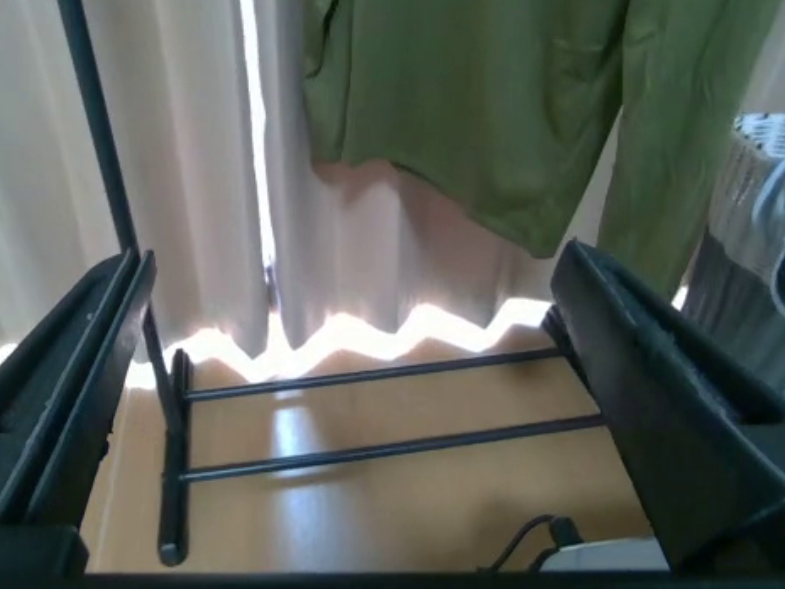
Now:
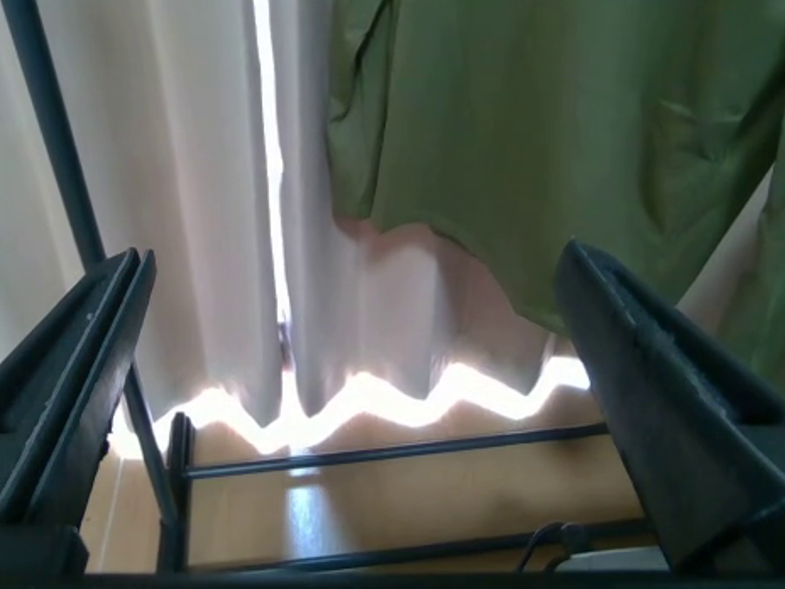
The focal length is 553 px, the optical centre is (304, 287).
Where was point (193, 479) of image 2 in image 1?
[193, 401]
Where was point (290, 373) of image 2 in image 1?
[276, 313]
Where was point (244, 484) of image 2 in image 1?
[237, 405]
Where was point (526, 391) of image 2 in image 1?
[485, 325]
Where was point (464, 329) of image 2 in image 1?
[429, 269]
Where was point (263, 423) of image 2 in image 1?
[253, 356]
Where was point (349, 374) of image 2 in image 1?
[328, 313]
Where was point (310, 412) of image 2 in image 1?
[294, 345]
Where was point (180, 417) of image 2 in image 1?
[179, 353]
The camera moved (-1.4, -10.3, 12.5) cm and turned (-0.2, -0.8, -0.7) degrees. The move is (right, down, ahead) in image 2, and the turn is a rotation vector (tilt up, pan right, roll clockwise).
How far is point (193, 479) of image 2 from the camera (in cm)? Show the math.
Same point in image 1: (193, 401)
Lens distortion: small
Corrected for the turn = (193, 401) rotated by (0.2, 0.8, 0.7) degrees = (200, 397)
Parallax in y = 397 - 479 = -82 px
Pixels from centre = 397 - 287 = 110 px
Depth = (focal length · move down - pixels from centre · move ahead) / parallax = (553 · (-10.3) - 110 · 12.5) / (-82) = (-5695.9 - 1375) / (-82) = -7070.9 / (-82) = 86.2 cm
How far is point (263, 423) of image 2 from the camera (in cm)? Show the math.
Same point in image 1: (253, 356)
Lens distortion: small
Corrected for the turn = (253, 356) rotated by (0.2, 0.8, 0.7) degrees = (260, 353)
Parallax in y = 353 - 423 = -70 px
Pixels from centre = 353 - 287 = 66 px
Depth = (focal length · move down - pixels from centre · move ahead) / parallax = (553 · (-10.3) - 66 · 12.5) / (-70) = (-5695.9 - 825) / (-70) = -6520.9 / (-70) = 93.2 cm
